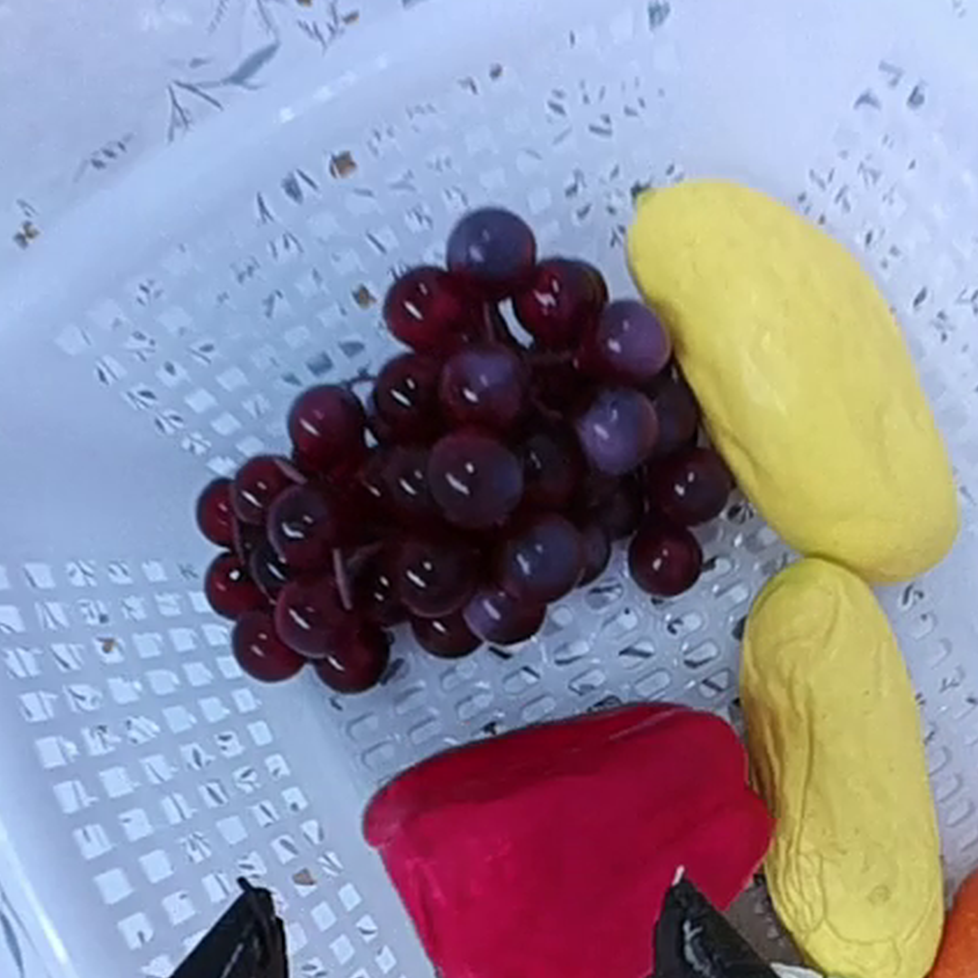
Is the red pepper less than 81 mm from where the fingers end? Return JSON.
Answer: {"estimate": true}
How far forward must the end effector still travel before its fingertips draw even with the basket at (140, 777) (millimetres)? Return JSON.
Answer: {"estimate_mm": 60}
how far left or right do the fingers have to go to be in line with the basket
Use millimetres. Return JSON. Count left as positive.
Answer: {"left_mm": 72}
